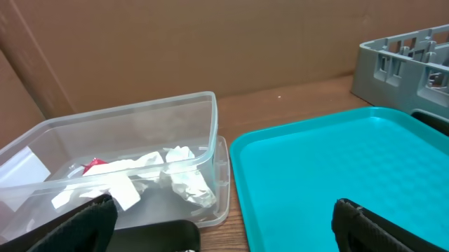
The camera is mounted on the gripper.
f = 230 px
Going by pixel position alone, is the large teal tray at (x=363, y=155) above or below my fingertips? Above
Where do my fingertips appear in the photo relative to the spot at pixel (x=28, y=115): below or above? Below
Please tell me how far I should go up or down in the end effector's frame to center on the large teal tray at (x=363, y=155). Down by 0.112 metres
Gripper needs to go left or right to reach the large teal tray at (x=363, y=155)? Right
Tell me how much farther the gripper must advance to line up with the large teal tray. 0.211 metres
